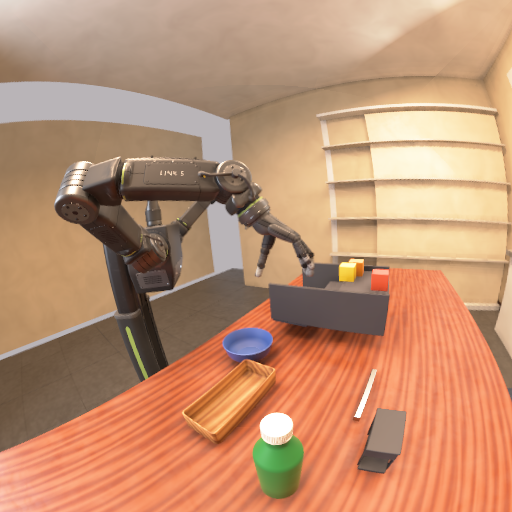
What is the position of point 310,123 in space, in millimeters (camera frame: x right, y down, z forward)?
(728, -1770, 2483)

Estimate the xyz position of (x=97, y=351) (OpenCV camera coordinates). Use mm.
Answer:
(-1704, 1026, 1754)

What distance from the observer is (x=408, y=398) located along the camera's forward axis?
0.319m

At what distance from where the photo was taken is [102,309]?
2.665 m

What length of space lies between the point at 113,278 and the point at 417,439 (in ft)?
3.202

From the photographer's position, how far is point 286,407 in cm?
38.1

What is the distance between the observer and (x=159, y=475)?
20.9cm

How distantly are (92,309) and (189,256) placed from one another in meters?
2.107

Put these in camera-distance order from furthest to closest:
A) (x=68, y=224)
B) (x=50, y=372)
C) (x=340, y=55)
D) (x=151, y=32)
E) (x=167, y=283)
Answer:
(x=68, y=224) > (x=340, y=55) > (x=50, y=372) > (x=151, y=32) > (x=167, y=283)

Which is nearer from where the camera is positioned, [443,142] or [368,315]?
[368,315]

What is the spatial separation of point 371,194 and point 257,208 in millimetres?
2470

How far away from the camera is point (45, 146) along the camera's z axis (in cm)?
169.8

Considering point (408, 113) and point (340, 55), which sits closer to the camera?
point (340, 55)

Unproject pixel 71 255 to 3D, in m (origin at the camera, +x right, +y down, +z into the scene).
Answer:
(-2.554, -0.007, 2.264)

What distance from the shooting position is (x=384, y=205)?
2.186m

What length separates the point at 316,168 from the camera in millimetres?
2609

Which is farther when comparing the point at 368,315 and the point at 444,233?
the point at 444,233

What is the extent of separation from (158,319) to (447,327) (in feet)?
9.405

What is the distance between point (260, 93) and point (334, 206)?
73.65 inches

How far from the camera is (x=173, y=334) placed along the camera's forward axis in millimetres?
2187

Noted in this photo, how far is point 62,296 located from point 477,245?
17.364ft

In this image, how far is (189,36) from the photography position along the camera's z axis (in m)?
1.151

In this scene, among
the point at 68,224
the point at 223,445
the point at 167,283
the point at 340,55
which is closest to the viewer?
the point at 223,445
